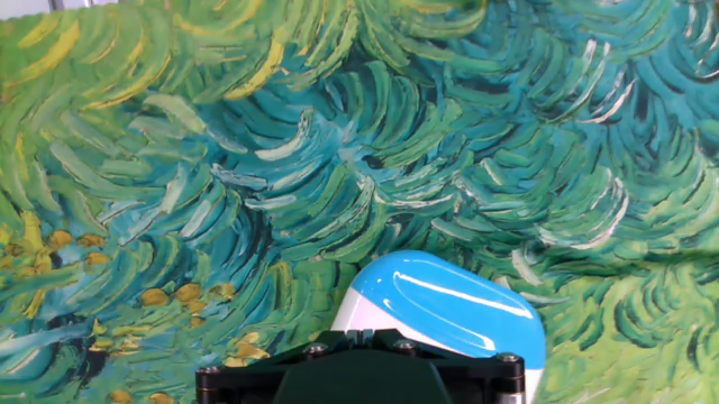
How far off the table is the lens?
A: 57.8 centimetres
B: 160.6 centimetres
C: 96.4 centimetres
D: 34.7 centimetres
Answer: D
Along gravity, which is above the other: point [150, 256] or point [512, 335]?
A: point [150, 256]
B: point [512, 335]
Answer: B
